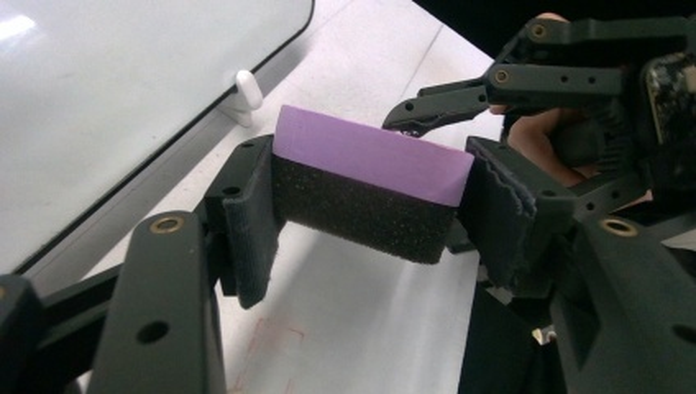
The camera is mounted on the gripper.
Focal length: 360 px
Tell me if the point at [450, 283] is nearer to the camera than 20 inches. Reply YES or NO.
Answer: YES
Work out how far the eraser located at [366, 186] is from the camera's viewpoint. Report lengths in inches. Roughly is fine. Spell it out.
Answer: four inches
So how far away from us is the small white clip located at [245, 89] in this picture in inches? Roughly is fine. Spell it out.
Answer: eight inches
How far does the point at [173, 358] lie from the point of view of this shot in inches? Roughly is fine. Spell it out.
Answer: two inches
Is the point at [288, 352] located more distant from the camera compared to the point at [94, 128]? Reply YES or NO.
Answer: YES
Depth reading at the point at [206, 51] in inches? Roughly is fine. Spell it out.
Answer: seven inches
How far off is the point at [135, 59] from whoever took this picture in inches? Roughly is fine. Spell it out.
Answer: six inches
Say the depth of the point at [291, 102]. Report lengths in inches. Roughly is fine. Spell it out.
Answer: ten inches
